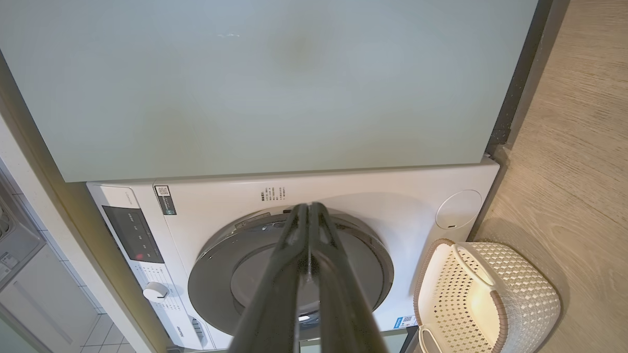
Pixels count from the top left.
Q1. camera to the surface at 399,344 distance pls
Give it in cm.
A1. 87.6 cm.

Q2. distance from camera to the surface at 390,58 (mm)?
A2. 396 mm.

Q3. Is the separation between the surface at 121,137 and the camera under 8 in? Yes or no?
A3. No.

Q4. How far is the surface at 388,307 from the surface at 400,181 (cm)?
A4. 44.2 cm.

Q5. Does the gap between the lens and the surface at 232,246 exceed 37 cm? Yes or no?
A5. Yes.

